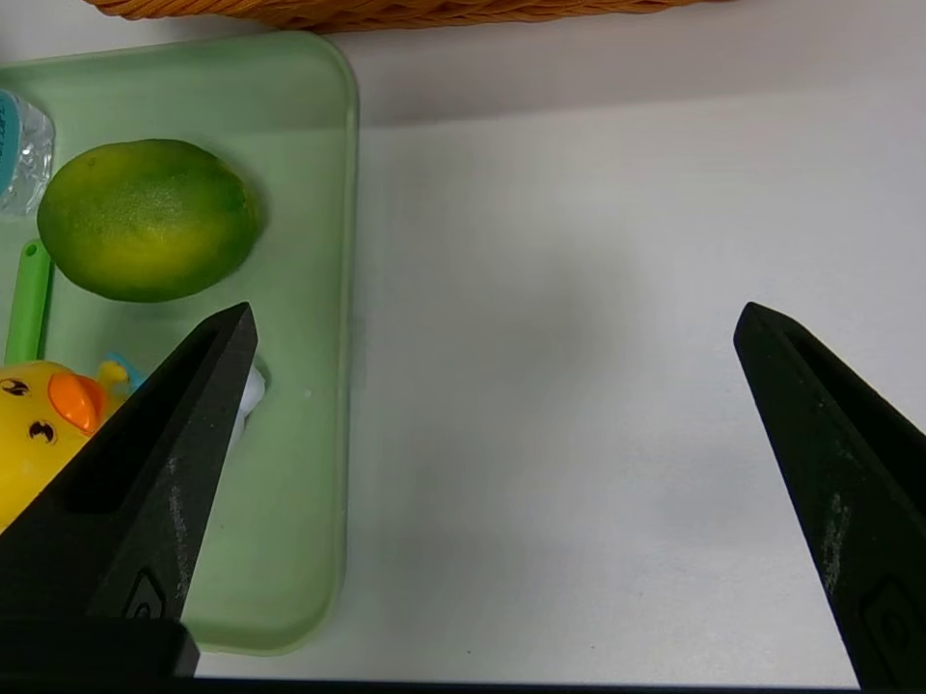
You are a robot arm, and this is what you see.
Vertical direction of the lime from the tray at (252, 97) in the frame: down
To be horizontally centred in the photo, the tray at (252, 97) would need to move right.
